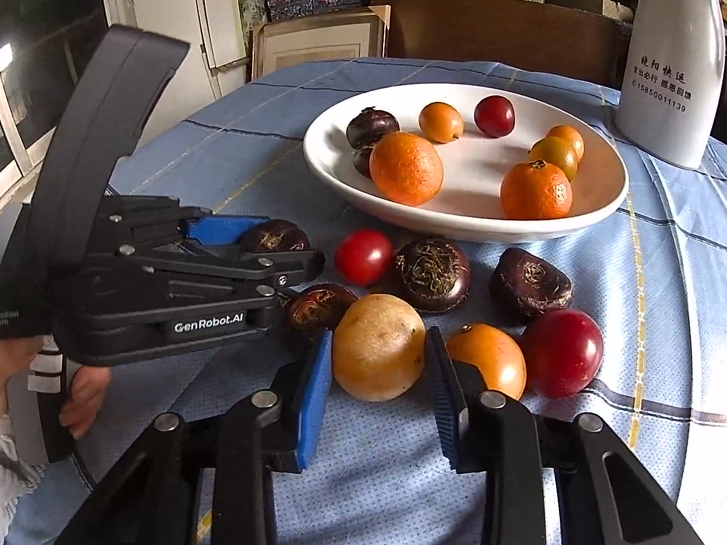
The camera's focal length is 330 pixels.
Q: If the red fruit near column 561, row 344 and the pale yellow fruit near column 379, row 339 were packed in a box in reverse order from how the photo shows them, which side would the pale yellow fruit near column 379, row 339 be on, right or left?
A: Right.
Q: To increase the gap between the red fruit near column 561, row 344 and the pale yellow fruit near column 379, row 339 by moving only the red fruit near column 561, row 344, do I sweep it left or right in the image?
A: Right.
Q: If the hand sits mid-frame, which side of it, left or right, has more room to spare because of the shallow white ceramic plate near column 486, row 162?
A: Left.
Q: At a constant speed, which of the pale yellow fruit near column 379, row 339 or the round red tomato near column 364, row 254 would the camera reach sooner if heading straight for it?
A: The pale yellow fruit.
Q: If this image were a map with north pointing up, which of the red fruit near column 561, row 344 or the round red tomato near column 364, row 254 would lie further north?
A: The round red tomato.
